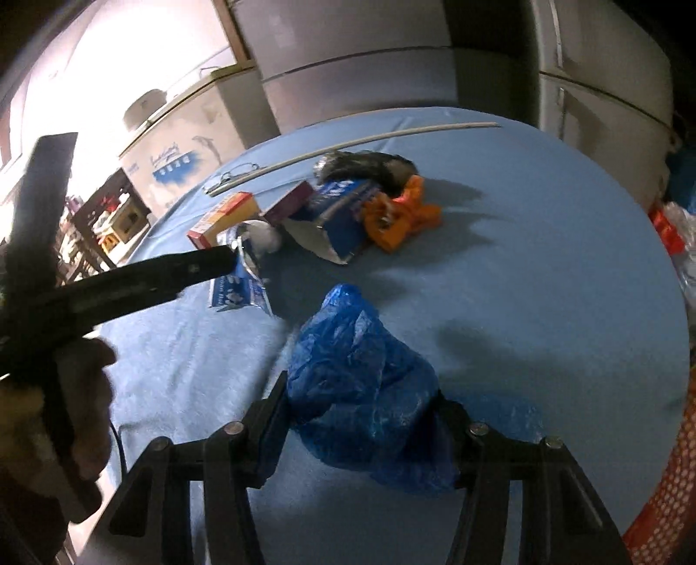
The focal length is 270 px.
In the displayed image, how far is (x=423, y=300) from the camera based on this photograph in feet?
0.601

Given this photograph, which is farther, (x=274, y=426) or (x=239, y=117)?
(x=239, y=117)

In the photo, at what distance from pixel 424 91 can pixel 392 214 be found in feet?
1.932

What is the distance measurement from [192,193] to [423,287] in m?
0.556

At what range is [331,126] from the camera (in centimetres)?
51.4

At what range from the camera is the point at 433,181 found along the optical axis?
0.273 meters

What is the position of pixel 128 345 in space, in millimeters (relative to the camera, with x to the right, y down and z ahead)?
(-275, 48, 240)

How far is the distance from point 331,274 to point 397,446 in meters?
0.158

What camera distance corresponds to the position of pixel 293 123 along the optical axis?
69.5 centimetres

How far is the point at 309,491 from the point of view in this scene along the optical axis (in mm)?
124

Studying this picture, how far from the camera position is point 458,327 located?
16.4 centimetres

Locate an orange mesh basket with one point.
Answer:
(670, 487)

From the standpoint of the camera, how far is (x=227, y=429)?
72 millimetres

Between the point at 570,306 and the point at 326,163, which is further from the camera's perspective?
the point at 326,163

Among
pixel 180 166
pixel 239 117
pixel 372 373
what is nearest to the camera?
pixel 372 373

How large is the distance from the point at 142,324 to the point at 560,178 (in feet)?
1.844

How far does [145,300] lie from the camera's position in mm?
83

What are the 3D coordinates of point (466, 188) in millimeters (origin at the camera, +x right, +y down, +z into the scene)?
(126, -129, 254)

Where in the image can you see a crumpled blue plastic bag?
(361, 374)
